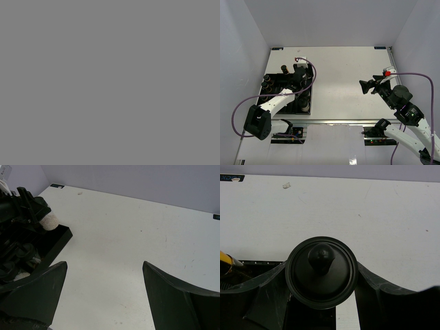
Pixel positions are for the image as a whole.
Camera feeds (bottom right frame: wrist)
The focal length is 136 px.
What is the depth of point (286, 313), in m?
0.266
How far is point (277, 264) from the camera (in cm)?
28.8
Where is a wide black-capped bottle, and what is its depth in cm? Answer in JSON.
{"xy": [321, 268], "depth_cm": 8.8}
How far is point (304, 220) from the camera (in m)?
0.400
